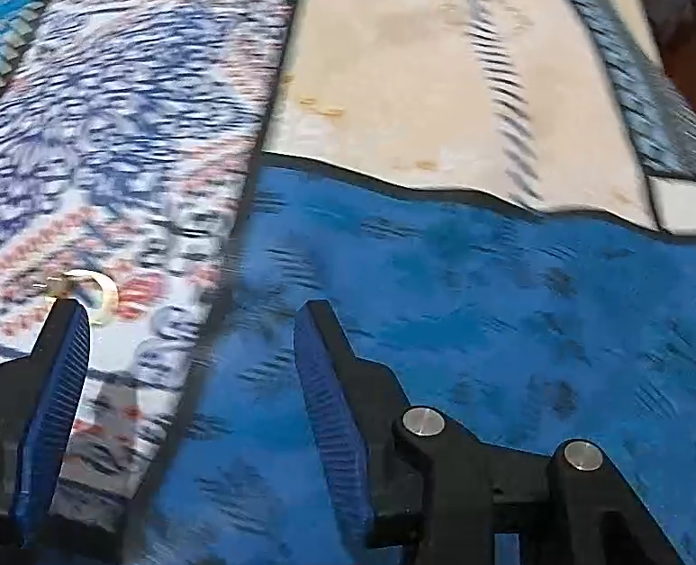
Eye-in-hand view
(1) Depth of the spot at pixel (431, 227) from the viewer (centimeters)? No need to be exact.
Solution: 19 centimeters
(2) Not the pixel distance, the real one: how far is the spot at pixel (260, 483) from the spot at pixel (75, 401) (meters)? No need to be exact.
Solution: 0.05 meters
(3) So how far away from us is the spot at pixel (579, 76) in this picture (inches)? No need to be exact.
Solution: 10 inches
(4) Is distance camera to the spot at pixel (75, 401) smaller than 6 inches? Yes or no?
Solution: Yes
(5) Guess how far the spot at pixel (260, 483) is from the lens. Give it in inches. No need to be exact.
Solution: 5 inches
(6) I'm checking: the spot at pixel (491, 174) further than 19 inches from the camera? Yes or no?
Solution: No
